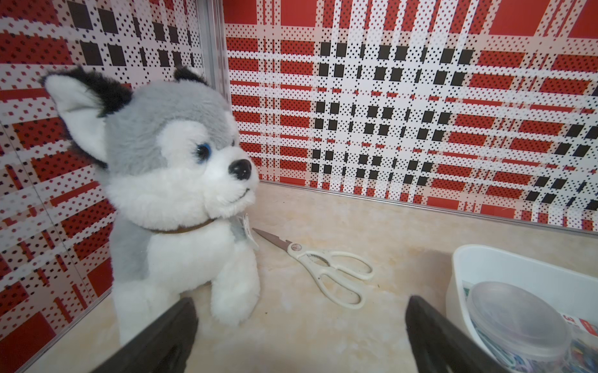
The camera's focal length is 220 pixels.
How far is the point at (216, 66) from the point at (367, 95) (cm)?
I'd say 31.4cm.
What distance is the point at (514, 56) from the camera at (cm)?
It's roughly 36.9cm from the lens.
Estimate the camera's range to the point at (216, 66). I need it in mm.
The depth is 443mm.
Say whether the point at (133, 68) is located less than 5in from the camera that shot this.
Nope.
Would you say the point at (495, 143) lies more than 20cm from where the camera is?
Yep.
